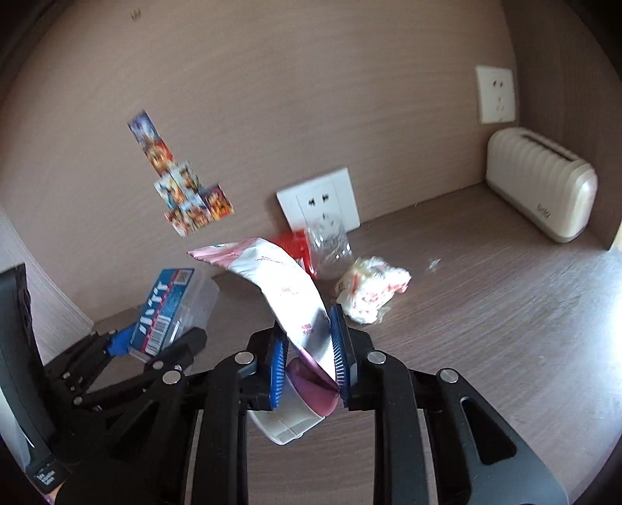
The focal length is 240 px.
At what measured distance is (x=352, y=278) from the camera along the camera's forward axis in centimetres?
20.1

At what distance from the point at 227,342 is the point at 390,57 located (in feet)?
1.182

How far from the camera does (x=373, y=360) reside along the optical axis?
7.4cm

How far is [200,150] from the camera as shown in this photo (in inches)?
8.63

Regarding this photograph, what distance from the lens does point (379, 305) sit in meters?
0.204

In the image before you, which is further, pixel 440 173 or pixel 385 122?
pixel 440 173

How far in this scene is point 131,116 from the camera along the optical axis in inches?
6.73

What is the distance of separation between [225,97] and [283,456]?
32.8 centimetres

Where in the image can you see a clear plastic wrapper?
[331,243]

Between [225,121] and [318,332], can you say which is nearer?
[318,332]

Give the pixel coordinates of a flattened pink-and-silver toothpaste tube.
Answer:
(287, 291)

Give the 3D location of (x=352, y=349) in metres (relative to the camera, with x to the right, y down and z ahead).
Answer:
(0.016, 0.035, 0.083)

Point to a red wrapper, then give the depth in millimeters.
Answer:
(294, 243), 256 millimeters

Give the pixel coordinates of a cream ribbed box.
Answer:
[544,187]

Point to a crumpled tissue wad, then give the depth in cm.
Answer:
(371, 289), 19.2 cm

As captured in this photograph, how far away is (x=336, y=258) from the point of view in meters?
0.230

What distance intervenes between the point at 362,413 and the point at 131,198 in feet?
1.107

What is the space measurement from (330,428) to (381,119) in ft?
0.994

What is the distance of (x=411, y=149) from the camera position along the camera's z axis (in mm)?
254

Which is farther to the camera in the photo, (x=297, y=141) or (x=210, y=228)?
(x=210, y=228)

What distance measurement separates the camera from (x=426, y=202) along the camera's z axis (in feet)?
0.994

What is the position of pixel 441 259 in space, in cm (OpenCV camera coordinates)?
(14.1, 0.4, 23.2)
